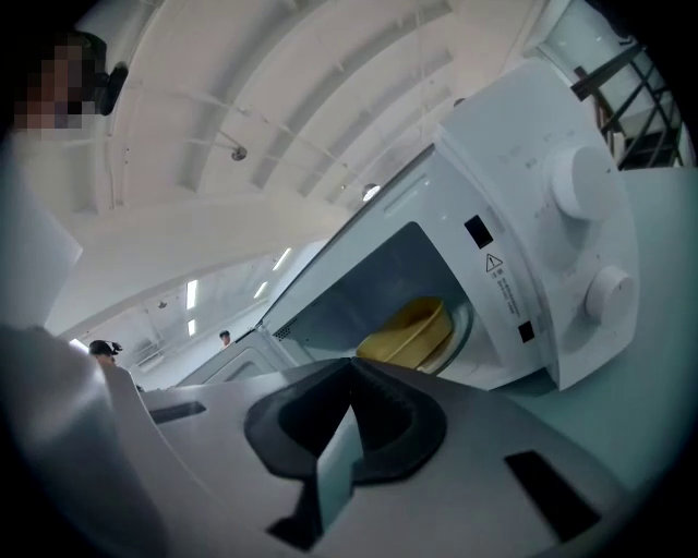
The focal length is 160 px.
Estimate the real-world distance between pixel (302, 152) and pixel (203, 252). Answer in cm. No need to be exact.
Roughly 283cm.
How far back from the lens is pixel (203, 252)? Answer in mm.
Roughly 1796mm.
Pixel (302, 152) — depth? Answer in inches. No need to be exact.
Roughly 117in.
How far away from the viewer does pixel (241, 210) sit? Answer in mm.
Roughly 2586mm.
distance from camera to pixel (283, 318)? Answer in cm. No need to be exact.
Roughly 23cm.
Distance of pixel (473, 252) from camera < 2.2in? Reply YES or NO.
NO.
